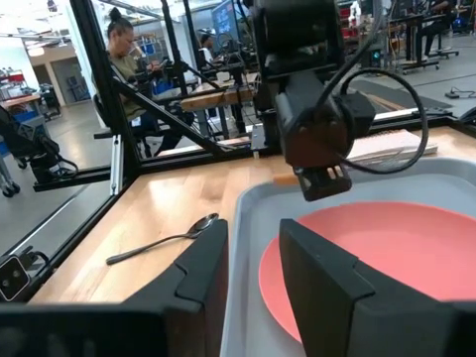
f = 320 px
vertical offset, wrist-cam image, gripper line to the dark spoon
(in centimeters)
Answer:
Looking through the wrist camera, the vertical separation between the gripper's forward line and the dark spoon is 21.1 cm down.
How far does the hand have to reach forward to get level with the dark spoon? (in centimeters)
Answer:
Moving straight along its axis, the tool tip reaches the level of the dark spoon after 30.8 cm.
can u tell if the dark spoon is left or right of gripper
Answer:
In the photo, the dark spoon is found to the left of the gripper.
